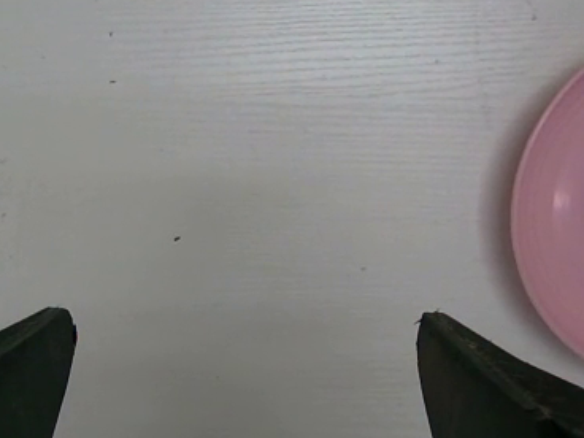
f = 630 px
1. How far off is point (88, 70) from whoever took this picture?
35.2 centimetres
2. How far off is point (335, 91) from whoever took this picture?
35.6 centimetres
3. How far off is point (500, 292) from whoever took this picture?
36.8 centimetres
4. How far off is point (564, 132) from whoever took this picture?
36.1 centimetres
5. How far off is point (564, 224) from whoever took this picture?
36.5 centimetres
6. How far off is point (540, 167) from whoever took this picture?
36.1 centimetres
